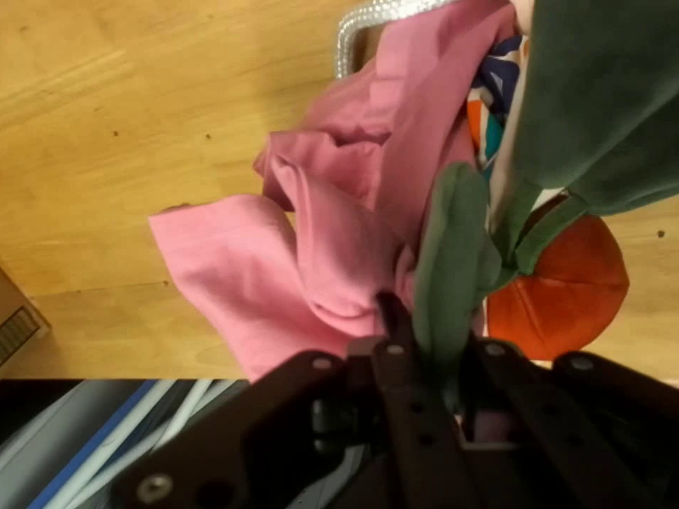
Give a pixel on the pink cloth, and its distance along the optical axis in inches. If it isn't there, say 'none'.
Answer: 340,247, 7 inches
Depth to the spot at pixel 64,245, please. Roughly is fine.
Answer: 22 inches
